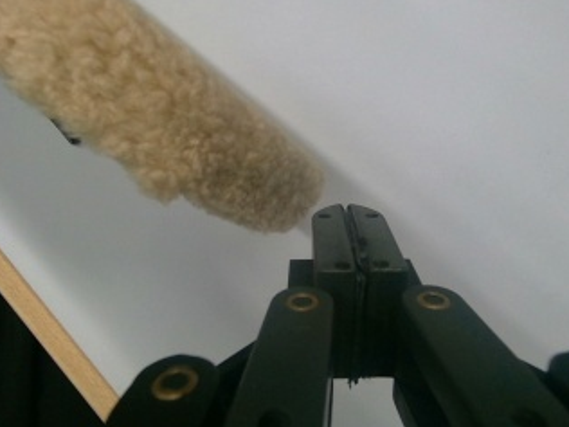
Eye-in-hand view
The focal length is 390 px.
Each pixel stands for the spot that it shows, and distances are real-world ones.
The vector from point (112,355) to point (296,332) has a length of 14.7 cm.
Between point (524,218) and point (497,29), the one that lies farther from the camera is point (497,29).
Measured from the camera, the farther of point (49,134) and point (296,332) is point (49,134).
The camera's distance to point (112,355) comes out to 18.2 cm.
